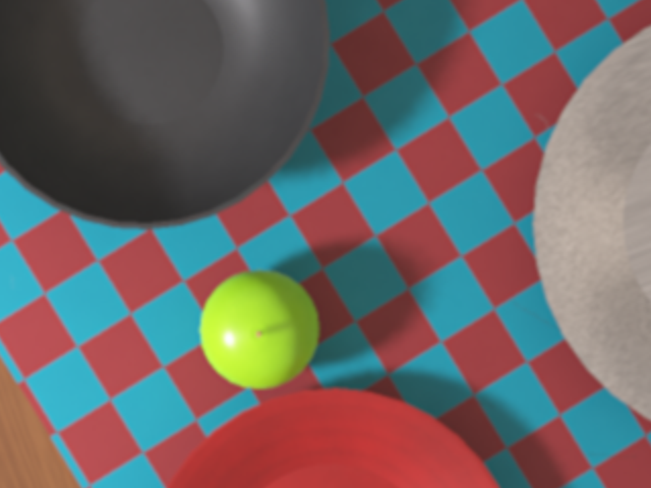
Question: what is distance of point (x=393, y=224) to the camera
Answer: 92.8 centimetres

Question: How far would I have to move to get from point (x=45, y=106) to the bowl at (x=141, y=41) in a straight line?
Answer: 6.1 centimetres

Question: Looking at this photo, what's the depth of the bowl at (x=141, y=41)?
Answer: 91.9 centimetres

